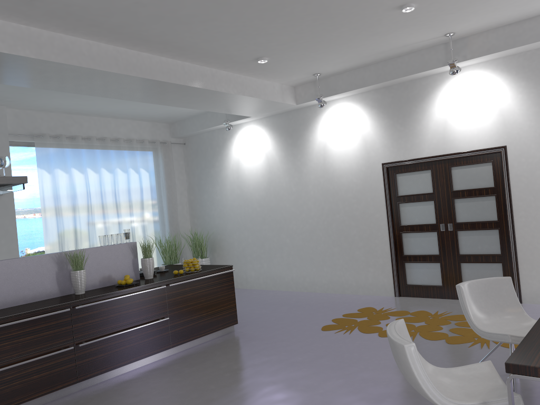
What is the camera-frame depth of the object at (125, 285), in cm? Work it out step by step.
Edges: (116, 286), (139, 283)
Physical size across the line of sight ≈ 25.6 cm
Size in pixels = √((139 - 116)² + (286 - 283)²) = 23 px
Focal length ≈ 470 px
Distance = focal length · physical size / size in pixels = 470 · 25.6 / 23 = 523.1 cm
